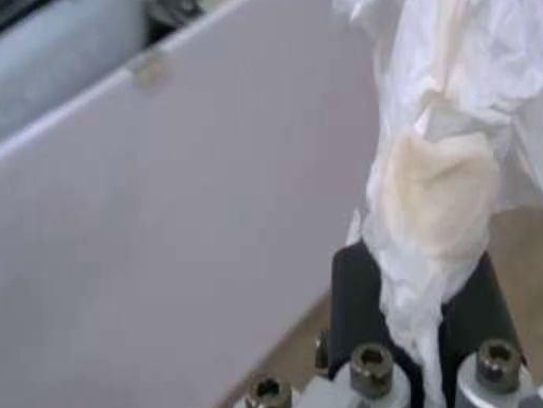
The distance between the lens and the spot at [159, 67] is 652 millimetres.
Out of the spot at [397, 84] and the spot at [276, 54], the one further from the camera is the spot at [276, 54].
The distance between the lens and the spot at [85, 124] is 620 millimetres.
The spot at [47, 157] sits 605 millimetres from the camera.
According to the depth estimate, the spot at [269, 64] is 728 millimetres from the camera.
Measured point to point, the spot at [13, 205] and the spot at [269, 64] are 335 millimetres apart.
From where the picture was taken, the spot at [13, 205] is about 596 millimetres away.
